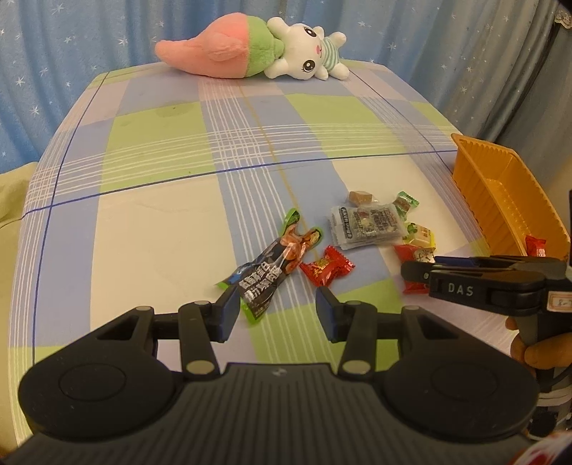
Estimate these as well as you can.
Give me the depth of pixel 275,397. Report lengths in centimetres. 5.0 centimetres
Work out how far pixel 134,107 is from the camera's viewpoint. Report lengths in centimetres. 37.6 centimetres
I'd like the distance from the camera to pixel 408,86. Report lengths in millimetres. 572 millimetres
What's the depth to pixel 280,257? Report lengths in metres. 0.226 metres
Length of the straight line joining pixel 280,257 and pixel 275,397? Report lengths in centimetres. 17.6 centimetres
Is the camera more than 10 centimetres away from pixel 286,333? Yep
